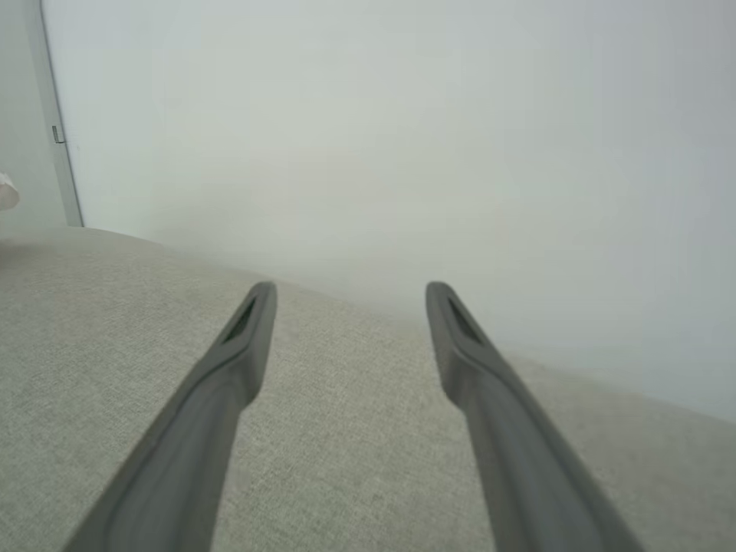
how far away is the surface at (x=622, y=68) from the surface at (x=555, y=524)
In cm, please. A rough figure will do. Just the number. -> 47
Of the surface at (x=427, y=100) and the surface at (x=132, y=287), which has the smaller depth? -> surface at (x=132, y=287)
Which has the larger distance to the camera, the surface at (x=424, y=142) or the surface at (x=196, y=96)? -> surface at (x=196, y=96)
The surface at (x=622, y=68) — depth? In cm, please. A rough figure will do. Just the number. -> 38
